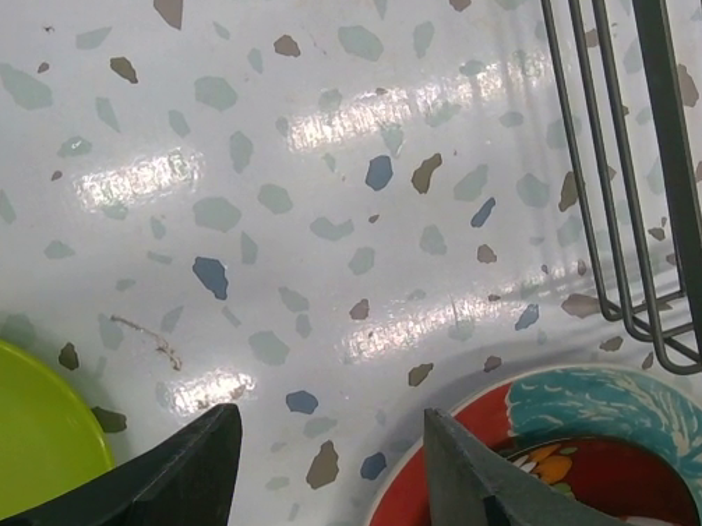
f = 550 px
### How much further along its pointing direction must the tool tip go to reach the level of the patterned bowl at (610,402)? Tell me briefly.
About 2.9 inches, forward only.

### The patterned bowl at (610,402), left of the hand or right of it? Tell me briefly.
The patterned bowl at (610,402)? right.

